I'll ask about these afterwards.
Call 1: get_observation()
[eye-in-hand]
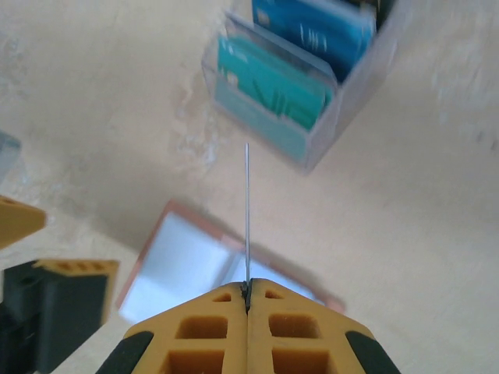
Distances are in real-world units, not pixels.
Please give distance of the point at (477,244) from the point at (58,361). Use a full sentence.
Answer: Taking depth into account, the point at (477,244) and the point at (58,361) are 25.4 cm apart.
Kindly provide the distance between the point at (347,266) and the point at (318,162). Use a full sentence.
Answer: The distance separating the point at (347,266) and the point at (318,162) is roughly 7.7 cm.
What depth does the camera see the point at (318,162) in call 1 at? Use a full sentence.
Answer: The camera sees the point at (318,162) in call 1 at a depth of 22.9 cm.
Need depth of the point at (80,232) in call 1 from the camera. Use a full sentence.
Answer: In camera coordinates, the point at (80,232) in call 1 has a depth of 29.2 cm.
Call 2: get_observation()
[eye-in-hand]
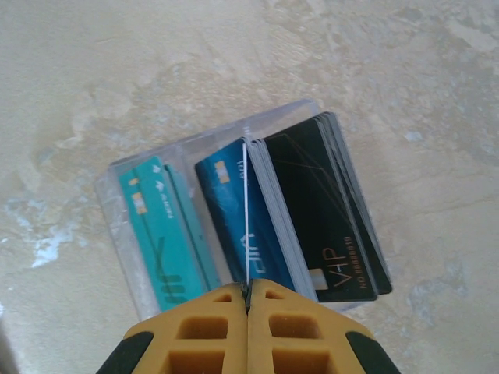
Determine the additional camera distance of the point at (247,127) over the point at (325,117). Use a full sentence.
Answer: Depth-wise, the point at (247,127) exceeds the point at (325,117) by 6.8 cm.
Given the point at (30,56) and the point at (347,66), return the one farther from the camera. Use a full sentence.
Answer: From the camera's viewpoint, the farther of the point at (30,56) and the point at (347,66) is the point at (347,66).
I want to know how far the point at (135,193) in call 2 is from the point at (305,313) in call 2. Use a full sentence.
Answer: The actual distance between the point at (135,193) in call 2 and the point at (305,313) in call 2 is close to 11.4 cm.
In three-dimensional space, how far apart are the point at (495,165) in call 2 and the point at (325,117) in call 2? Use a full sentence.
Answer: From the point at (495,165) in call 2 to the point at (325,117) in call 2 it is 20.4 cm.
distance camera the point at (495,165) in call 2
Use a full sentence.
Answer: The camera depth at the point at (495,165) in call 2 is 25.0 cm.
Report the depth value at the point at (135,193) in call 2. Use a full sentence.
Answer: From the lens, the point at (135,193) in call 2 is about 15.6 cm away.
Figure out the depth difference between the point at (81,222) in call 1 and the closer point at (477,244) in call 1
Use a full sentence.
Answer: How much farther the point at (81,222) in call 1 is than the point at (477,244) in call 1 from the camera: 10.6 cm.
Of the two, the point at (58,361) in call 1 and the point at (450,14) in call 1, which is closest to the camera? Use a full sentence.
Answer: Looking at the point at (58,361) in call 1 and the point at (450,14) in call 1, the camera sits closer to the point at (58,361) in call 1.
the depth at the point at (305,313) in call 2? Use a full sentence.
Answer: The point at (305,313) in call 2 appears at a camera distance of 7.1 cm.
